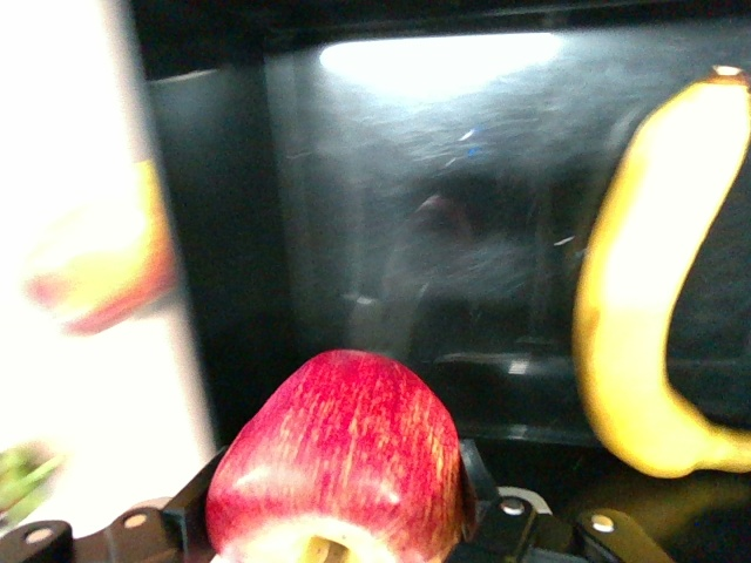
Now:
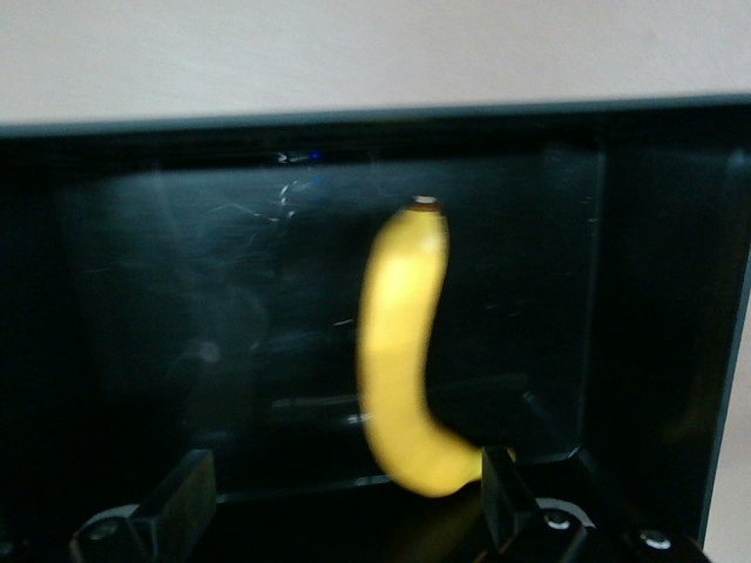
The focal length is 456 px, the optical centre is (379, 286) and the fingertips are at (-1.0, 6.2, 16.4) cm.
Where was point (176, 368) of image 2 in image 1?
[361, 274]
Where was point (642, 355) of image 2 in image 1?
out of view
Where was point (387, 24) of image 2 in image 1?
out of view
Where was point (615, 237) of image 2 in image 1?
out of view
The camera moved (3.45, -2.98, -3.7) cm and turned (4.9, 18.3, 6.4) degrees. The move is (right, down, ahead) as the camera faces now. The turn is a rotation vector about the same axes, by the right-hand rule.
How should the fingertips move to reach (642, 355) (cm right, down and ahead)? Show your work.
Match in image 1: out of view, so can't triangulate
Estimated depth: about 25.2 cm
Right of the camera: about 14.7 cm
Down from the camera: about 3.9 cm
From the fingertips = (right, down, depth) - fingertips = (14.7, 3.9, 25.2) - (-1.0, 6.2, 16.4) = (15.7, -2.3, 8.8) cm
Would closing now pinch that exact spot? no
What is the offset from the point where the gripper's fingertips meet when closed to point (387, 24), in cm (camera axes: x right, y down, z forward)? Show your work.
Match in image 1: out of view, so can't triangulate
Estimated depth: about 23.2 cm
Right of the camera: about 0.4 cm
Down from the camera: about -13.5 cm
From the fingertips = (right, down, depth) - fingertips = (0.4, -13.5, 23.2) - (-1.0, 6.2, 16.4) = (1.4, -19.7, 6.8) cm
Would closing now pinch that exact spot? no
